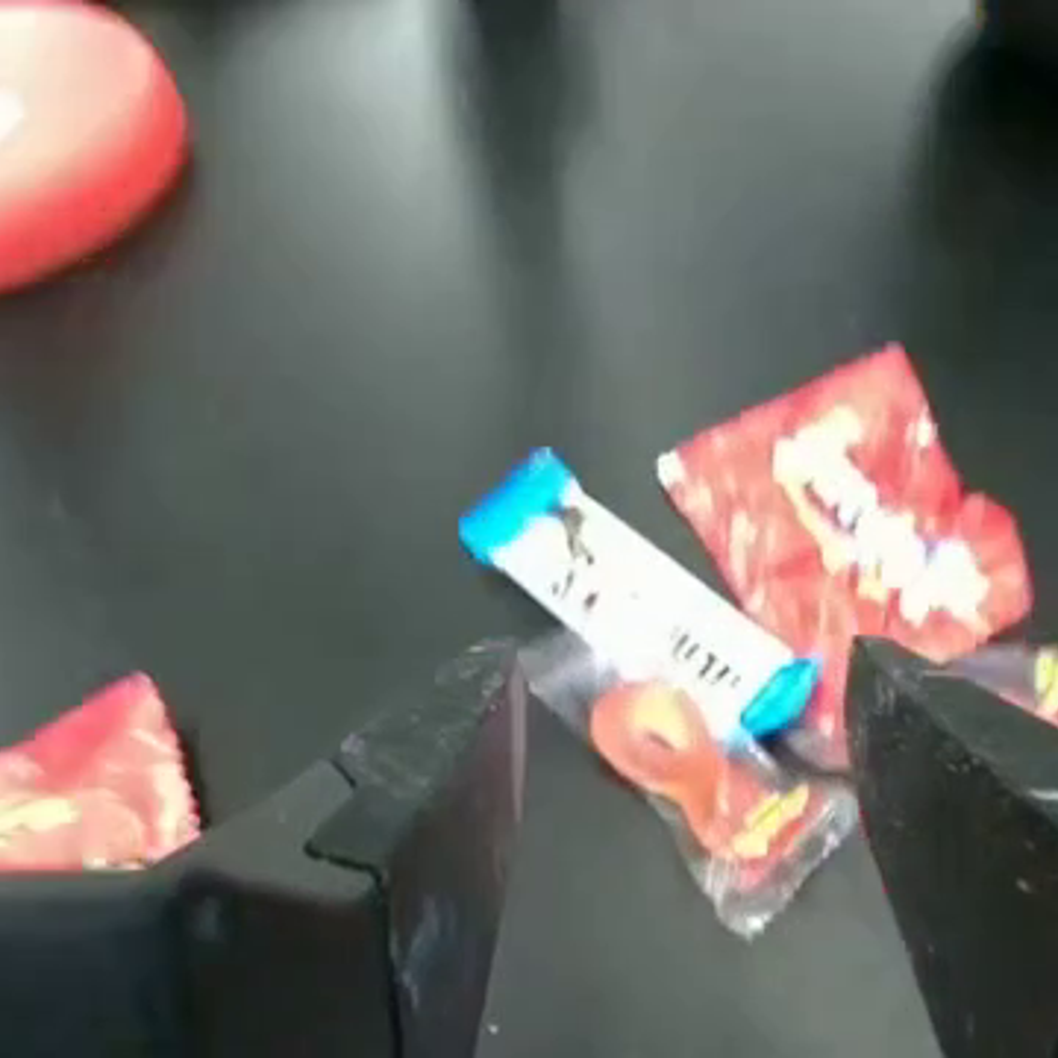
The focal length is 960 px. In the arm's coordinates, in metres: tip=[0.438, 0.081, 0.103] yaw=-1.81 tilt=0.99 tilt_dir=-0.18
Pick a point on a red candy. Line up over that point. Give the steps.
Red candy: at (856, 545)
Where the gripper would land: (690, 919)
Offset right in the picture: about 0.044 m
Offset up in the picture: about 0.083 m
Picture right, in the arm's axes = (cos(yaw), sin(yaw)) = (cos(-1.81), sin(-1.81)) = (-0.237, -0.972)
Picture up, in the arm's axes = (-sin(yaw), cos(yaw)) = (0.972, -0.237)
Move = offset right * picture right + offset up * picture up = 0.044 * (-0.237, -0.972) + 0.083 * (0.972, -0.237) = (0.070, -0.062) m
Goal = tip + move = (0.438, 0.081) + (0.070, -0.062) = (0.508, 0.019) m
Distance to move = sqrt(0.070^2 + (-0.062)^2) = 0.094 m
Lined up before moving (within 0.02 m)? 0.094 >= 0.02, so no
